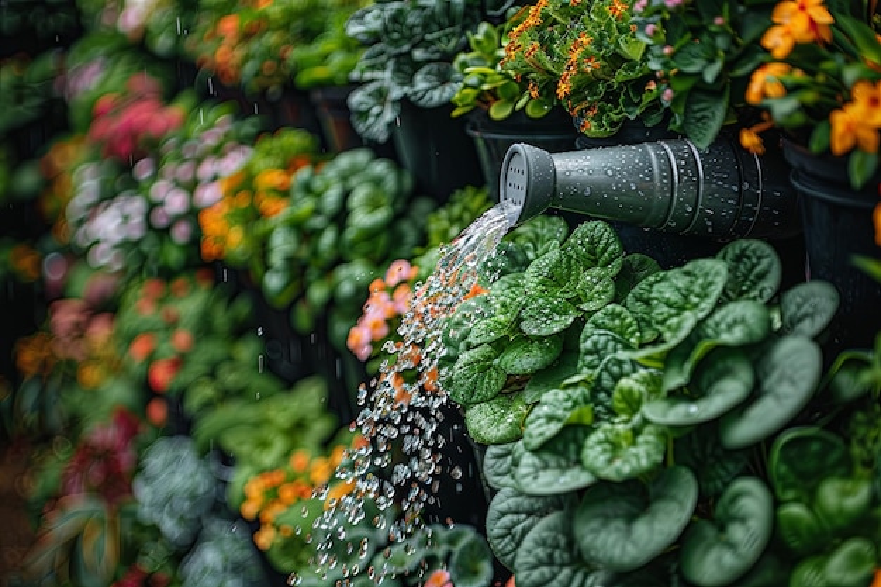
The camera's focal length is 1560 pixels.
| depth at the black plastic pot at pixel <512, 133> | 4 feet |
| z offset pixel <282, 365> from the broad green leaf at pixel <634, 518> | 3 feet |
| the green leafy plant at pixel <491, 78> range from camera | 4 feet |
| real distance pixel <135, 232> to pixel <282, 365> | 1 foot |
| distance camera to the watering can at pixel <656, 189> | 4 feet |
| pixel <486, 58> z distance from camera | 5 feet |
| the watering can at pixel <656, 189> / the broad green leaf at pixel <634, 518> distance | 1 foot |
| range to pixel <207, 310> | 6 feet |
